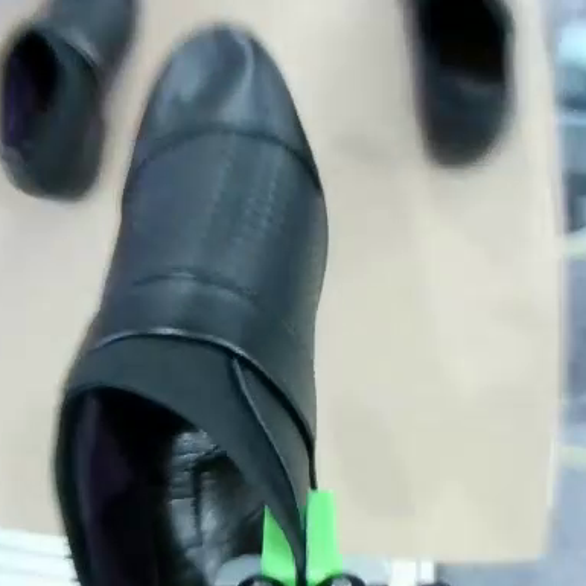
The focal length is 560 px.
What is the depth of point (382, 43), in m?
0.398
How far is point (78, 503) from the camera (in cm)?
14.4
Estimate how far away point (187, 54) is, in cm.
18.3
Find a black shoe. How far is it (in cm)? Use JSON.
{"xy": [187, 413], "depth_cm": 11.6}
